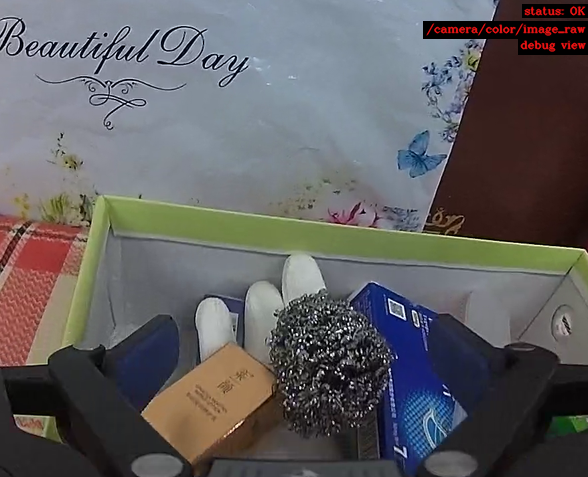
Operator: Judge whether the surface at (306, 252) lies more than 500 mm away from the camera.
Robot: nope
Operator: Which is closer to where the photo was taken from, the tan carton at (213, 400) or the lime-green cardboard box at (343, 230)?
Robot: tan carton
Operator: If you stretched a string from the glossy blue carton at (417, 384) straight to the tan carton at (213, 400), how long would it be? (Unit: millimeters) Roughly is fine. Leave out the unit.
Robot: 87
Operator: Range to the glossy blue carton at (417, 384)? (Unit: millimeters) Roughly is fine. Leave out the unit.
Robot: 203
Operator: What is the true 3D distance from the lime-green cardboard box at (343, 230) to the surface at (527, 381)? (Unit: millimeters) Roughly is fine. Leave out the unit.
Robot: 160
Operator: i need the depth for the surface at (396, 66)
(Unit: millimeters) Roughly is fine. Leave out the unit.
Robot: 304
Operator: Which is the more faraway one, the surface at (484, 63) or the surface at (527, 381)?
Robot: surface at (484, 63)
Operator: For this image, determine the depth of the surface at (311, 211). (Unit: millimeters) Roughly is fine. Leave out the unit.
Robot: 364
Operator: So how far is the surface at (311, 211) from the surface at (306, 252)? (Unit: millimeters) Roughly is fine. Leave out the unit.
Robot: 124
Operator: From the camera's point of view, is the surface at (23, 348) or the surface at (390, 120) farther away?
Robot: surface at (390, 120)
